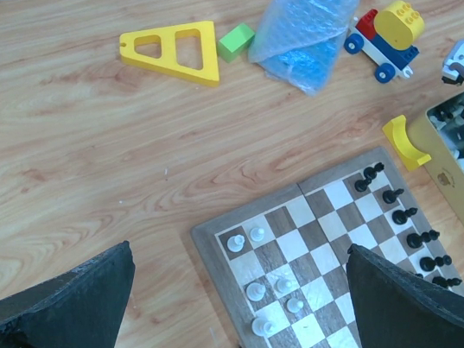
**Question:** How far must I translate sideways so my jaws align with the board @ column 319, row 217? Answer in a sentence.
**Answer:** The TCP must translate sideways to align with the board, by 9.2 cm right.

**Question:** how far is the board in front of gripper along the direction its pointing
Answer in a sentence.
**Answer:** The approach depth from the fingertips to the board is about 19.6 cm.

